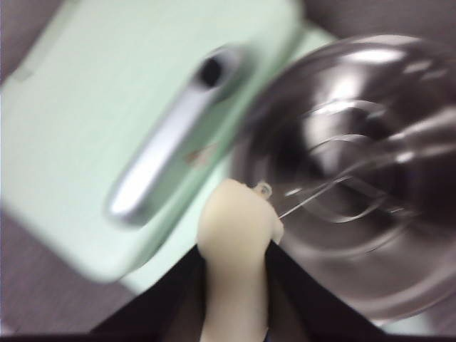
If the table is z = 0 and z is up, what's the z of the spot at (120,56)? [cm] 8.8 centimetres
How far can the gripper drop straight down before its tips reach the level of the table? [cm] 19.9 centimetres
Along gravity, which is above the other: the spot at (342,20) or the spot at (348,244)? the spot at (348,244)
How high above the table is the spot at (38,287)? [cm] 0.0 centimetres
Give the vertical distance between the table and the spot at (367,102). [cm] 11.0 centimetres
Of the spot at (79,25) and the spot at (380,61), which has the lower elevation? the spot at (79,25)
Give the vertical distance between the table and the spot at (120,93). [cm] 8.9 centimetres
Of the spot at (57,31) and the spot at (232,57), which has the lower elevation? the spot at (57,31)
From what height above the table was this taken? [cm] 32.2 centimetres
